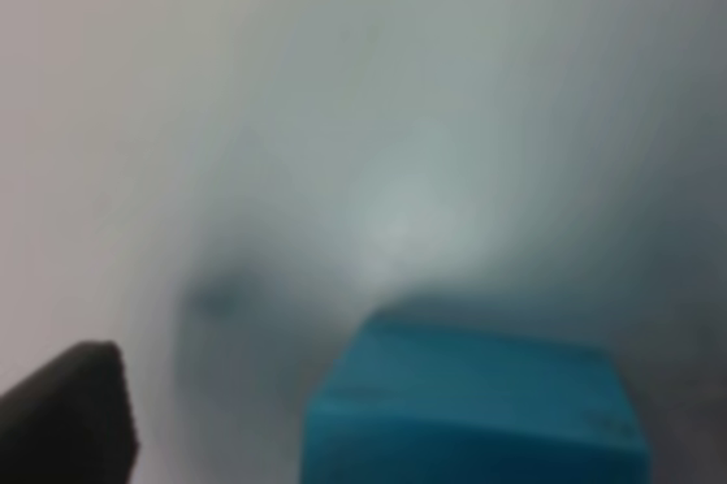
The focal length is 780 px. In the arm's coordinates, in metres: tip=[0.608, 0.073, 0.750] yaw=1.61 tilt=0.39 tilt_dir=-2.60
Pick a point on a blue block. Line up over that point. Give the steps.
Blue block: at (476, 406)
Going straight down, the gripper lands at: (443, 377)
Gap right in the picture: about 0.006 m
Gap up in the picture: about -0.001 m
Picture right, in the arm's axes = (cos(yaw), sin(yaw)) = (cos(1.61), sin(1.61)) = (-0.039, 0.999)
Picture up, in the arm's axes = (-sin(yaw), cos(yaw)) = (-0.999, -0.039)
Move = gap right * picture right + gap up * picture up = 0.006 * (-0.039, 0.999) + (-0.001) * (-0.999, -0.039) = (0.001, 0.006) m
New position = tip + move = (0.608, 0.073) + (0.001, 0.006) = (0.609, 0.079) m
Distance to move = sqrt(0.001^2 + 0.006^2) = 0.006 m
Already lined up (within 0.02 m)? 0.006 < 0.02, so yes
